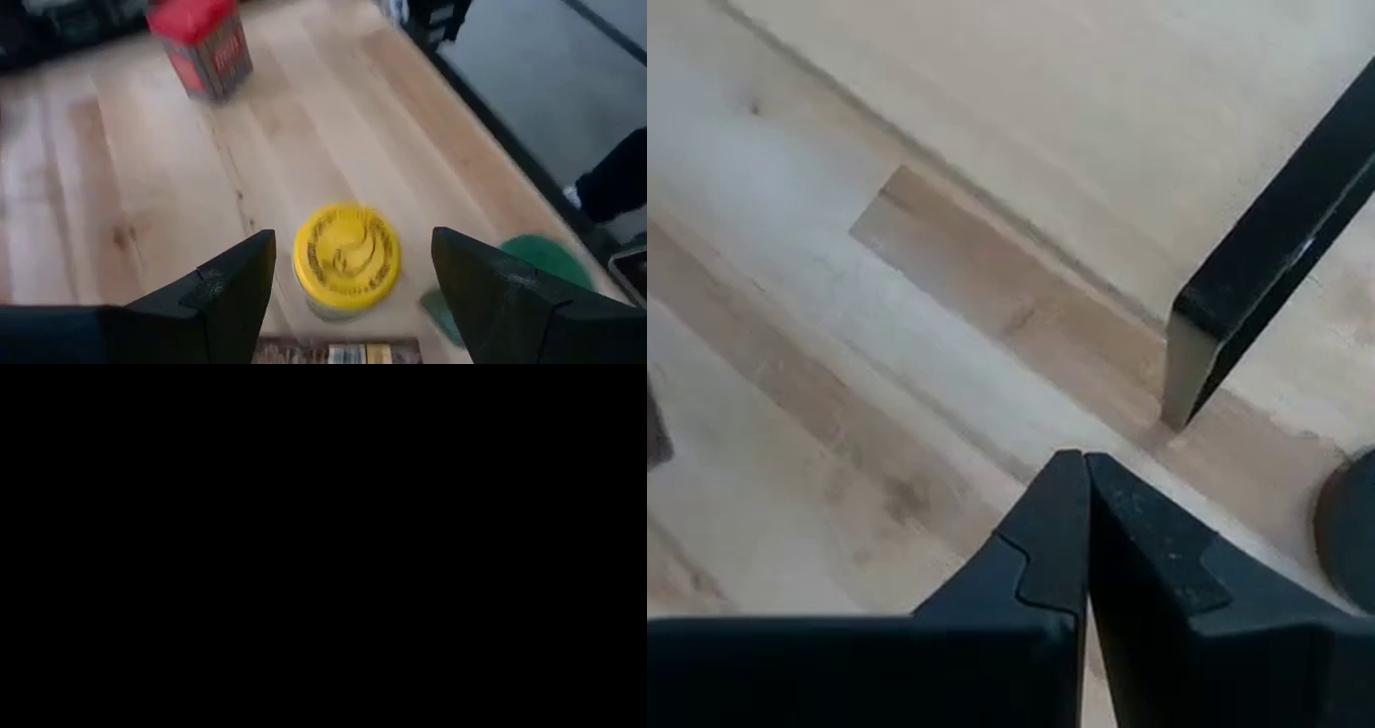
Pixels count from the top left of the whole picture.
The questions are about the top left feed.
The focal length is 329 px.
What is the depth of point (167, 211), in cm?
26.9
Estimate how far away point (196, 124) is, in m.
0.308
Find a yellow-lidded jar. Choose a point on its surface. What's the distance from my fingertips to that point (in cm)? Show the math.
Where the fingertips would meet: at (355, 242), depth ~ 11.0 cm
Yellow-lidded jar: at (347, 254), depth ~ 15.4 cm
Ahead = object depth - fingertip depth = 15.4 - 11.0 = 4.4 cm
Right of the fingertips ~ 0.0 cm
Down from the fingertips ~ 1.4 cm
Straight-line distance = sqrt(ahead**2 + right**2 + down**2) = sqrt(4.4**2 + 0.0**2 + 1.4**2) = 4.6 cm
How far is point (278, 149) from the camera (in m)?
0.295
